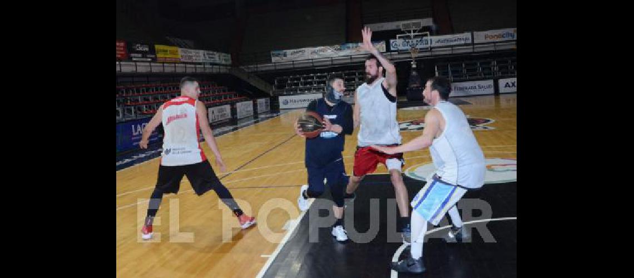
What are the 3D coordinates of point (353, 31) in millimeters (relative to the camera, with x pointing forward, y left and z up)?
(33312, -2675, 7782)

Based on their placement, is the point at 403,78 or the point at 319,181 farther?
the point at 403,78

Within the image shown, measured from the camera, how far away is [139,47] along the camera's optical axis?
21.5 metres

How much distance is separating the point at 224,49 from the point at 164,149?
29866mm

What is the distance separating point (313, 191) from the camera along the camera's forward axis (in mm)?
5320

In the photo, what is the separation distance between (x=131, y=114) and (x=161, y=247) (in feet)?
49.7

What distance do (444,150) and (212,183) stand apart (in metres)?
3.02

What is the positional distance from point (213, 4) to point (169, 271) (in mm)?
32901

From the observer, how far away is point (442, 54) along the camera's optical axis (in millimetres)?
27531

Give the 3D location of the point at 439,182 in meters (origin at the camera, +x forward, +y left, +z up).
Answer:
(4.06, -1.08, -0.38)

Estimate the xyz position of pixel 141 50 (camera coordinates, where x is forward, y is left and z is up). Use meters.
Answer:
(21.66, 8.25, 4.14)

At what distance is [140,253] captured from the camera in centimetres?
538

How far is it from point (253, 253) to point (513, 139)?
879cm

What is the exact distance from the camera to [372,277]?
419 cm

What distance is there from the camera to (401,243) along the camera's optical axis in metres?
5.02

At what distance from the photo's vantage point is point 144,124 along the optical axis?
14.7 meters

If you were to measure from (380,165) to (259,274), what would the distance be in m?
5.43

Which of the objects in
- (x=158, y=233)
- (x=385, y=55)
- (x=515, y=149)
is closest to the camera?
(x=158, y=233)

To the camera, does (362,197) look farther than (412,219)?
Yes

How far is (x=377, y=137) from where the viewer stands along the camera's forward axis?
534cm

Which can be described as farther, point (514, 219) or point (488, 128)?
point (488, 128)

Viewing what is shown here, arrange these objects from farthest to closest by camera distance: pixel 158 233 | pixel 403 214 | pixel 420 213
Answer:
pixel 158 233
pixel 403 214
pixel 420 213

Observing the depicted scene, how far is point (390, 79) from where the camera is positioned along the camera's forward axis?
497 cm
